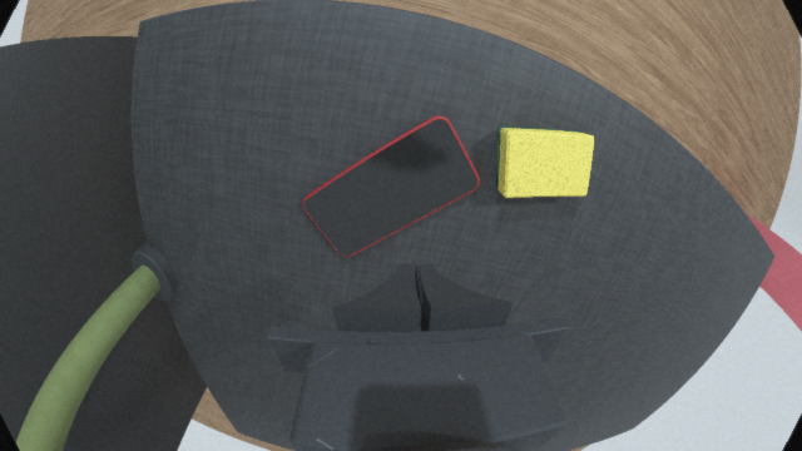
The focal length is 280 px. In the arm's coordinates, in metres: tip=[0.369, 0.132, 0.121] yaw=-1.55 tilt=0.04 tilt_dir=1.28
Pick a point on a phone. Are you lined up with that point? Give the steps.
Phone: pixel (392, 187)
Spot straight below the gripper: (410, 194)
Gap right in the picture ≈ -0.016 m
Gap up in the picture ≈ 0.005 m
Picture right, in the arm's axes = (cos(yaw), sin(yaw)) = (cos(-1.55), sin(-1.55)) = (0.021, -1.000)
Picture up, in the arm's axes = (-sin(yaw), cos(yaw)) = (1.000, 0.021)
Move = gap right × picture right + gap up × picture up = -0.016 × (0.021, -1.000) + 0.005 × (1.000, 0.021) = (0.005, 0.016) m
New position = tip + move = (0.369, 0.132) + (0.005, 0.016) = (0.374, 0.148) m
Distance to move = √(0.005² + 0.016²) = 0.017 m
Lined up (within 0.02 m)? 0.017 < 0.02, so yes
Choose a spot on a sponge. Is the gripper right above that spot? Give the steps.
Sponge: pixel (543, 162)
Spot straight below the gripper: (410, 194)
Gap right in the picture ≈ 0.108 m
Gap up in the picture ≈ 0.038 m
Picture right, in the arm's axes = (cos(yaw), sin(yaw)) = (cos(-1.55), sin(-1.55)) = (0.021, -1.000)
Picture up, in the arm's axes = (-sin(yaw), cos(yaw)) = (1.000, 0.021)
Move = gap right × picture right + gap up × picture up = 0.108 × (0.021, -1.000) + 0.038 × (1.000, 0.021) = (0.040, -0.107) m
New position = tip + move = (0.369, 0.132) + (0.040, -0.107) = (0.409, 0.025) m
Distance to move = √(0.040² + (-0.107)²) = 0.114 m
Lined up (within 0.02 m)? 0.114 ≥ 0.02, so no
